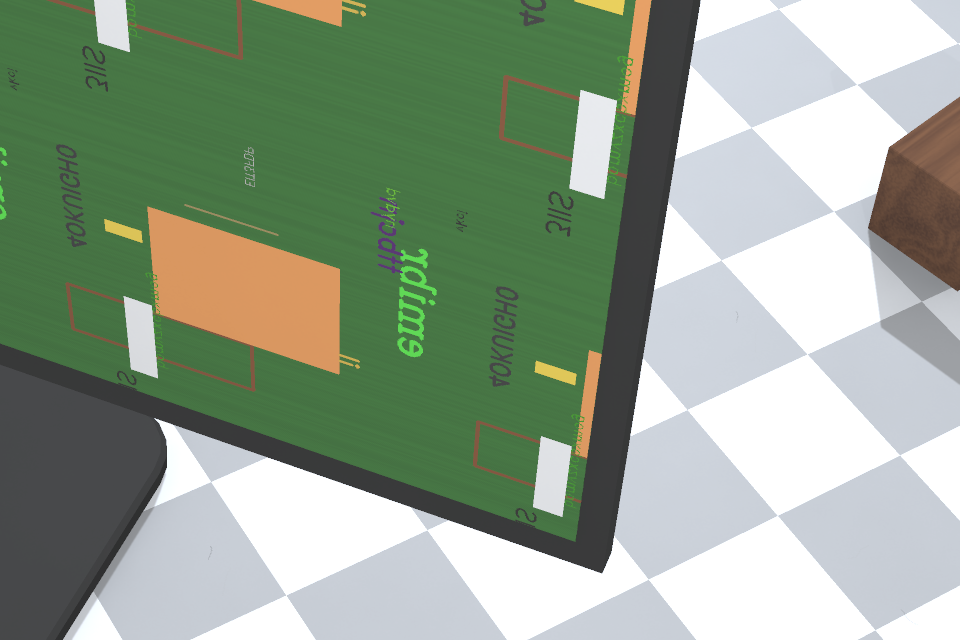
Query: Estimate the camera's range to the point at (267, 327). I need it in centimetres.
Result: 61 cm
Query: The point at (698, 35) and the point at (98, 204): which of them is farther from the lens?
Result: the point at (698, 35)
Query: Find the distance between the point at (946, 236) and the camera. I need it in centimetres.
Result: 88 cm
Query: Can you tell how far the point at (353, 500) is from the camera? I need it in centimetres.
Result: 81 cm
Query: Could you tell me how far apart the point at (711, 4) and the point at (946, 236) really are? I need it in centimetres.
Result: 18 cm
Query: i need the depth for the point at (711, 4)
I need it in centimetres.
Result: 101 cm
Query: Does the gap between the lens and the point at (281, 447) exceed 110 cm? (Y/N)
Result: N
